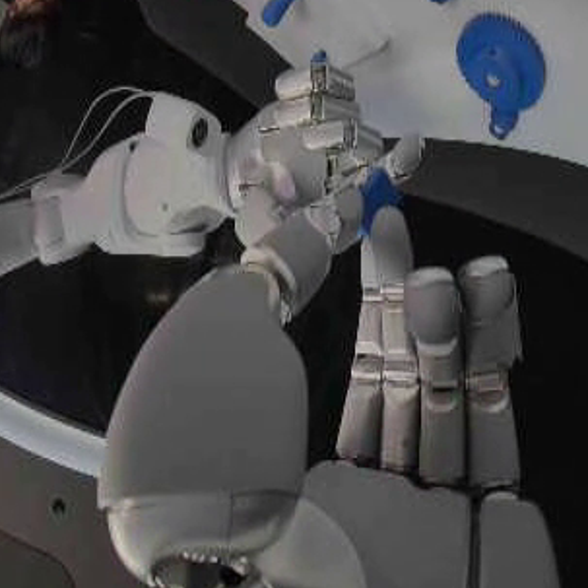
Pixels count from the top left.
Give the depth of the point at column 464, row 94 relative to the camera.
About 17 centimetres from the camera.

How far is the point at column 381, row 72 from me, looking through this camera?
Estimated at 23 centimetres.

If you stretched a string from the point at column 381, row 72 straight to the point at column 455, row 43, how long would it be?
Around 10 centimetres, point to point.

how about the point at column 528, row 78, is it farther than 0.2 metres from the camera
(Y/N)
N

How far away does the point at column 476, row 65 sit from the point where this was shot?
Roughly 12 centimetres.

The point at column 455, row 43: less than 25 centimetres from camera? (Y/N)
Y

